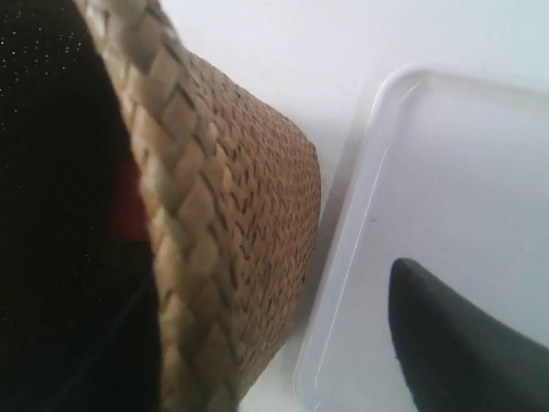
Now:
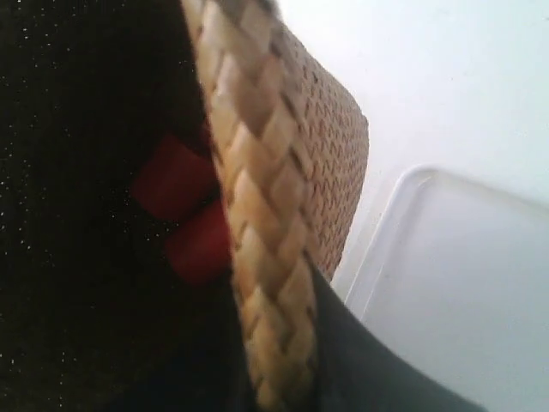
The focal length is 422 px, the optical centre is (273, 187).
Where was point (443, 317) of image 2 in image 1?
[439, 260]
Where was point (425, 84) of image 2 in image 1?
out of view
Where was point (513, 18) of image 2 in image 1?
out of view
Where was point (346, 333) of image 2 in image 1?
on the gripper
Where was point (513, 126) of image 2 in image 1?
out of view
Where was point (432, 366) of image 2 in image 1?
hidden
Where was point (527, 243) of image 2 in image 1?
out of view
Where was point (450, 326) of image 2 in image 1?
[450, 270]
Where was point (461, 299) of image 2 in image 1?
[461, 236]
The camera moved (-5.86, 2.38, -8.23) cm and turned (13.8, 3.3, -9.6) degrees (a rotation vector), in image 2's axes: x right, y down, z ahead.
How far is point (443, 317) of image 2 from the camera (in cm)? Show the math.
Match in image 1: (439, 260)
Lens distortion: small
Without the rotation = (439, 260) rotated by (-13.8, -3.3, 9.6) degrees = (400, 396)
Parallax in y = 396 − 317 = 79 px
Pixels from centre = 396 − 187 = 209 px
Depth = (focal length × move down − pixels from centre × move ahead) / parallax = (422 × 2.38 − 209 × (-8.23)) / 79 = (1004.36 − (-1720.07)) / 79 = 2724.43 / 79 = 34.5 cm
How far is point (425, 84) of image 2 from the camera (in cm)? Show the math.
Match in image 1: out of view, so can't triangulate
Depth ≈ 41.5 cm
